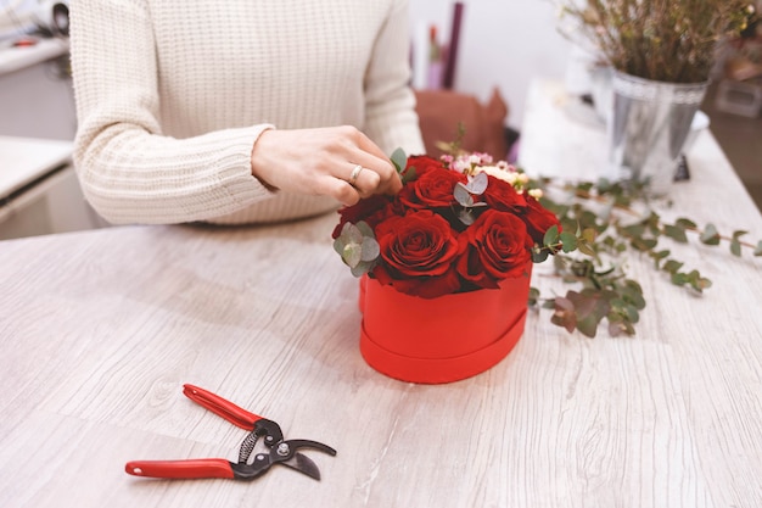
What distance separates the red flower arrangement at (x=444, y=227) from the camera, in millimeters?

approx. 858 millimeters

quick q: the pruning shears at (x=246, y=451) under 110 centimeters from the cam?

yes

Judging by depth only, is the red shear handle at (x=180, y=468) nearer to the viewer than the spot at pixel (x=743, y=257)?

yes

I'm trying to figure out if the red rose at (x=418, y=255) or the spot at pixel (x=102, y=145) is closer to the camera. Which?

the red rose at (x=418, y=255)

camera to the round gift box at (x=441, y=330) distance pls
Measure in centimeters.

approx. 90 centimeters

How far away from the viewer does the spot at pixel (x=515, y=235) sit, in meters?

approx. 0.87 meters

